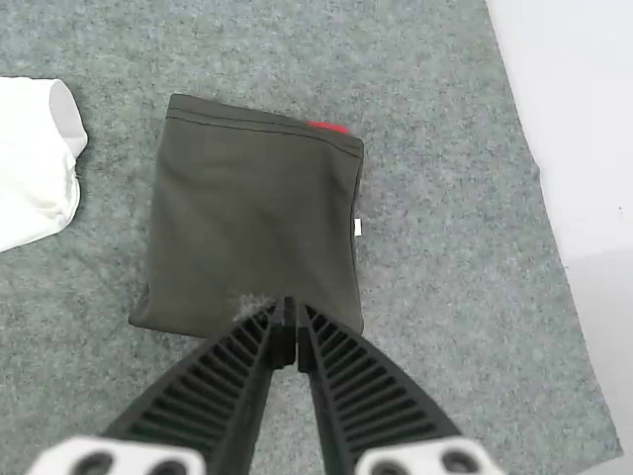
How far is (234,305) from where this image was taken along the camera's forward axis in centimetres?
30.1

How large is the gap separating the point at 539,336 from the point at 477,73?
0.918 feet

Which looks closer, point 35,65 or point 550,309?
point 35,65

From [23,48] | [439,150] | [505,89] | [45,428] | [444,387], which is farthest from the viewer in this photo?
[505,89]

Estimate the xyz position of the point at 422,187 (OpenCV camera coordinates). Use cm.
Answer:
(9.2, -4.8, 42.4)

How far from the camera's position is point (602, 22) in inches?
16.17

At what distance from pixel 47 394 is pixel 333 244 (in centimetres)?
21.0

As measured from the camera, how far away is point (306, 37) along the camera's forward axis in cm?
41.0

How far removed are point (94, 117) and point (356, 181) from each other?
0.20m

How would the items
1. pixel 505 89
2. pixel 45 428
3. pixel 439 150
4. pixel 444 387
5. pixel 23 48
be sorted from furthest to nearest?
pixel 505 89
pixel 439 150
pixel 444 387
pixel 23 48
pixel 45 428

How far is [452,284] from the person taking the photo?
1.358ft

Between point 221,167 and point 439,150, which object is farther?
point 439,150

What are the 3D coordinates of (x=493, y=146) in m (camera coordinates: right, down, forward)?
(0.174, -0.095, 0.466)

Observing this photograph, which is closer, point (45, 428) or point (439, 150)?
point (45, 428)

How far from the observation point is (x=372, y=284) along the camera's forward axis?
38.4cm

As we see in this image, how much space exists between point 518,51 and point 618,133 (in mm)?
143

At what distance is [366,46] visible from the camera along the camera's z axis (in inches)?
17.05

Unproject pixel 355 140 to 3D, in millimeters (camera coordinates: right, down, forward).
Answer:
(23, -76, 347)

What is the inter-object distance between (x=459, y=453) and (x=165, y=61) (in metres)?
0.36

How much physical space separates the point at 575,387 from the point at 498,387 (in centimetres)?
9.4

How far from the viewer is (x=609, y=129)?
0.42 metres

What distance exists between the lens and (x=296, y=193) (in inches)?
12.77

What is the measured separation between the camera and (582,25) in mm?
428
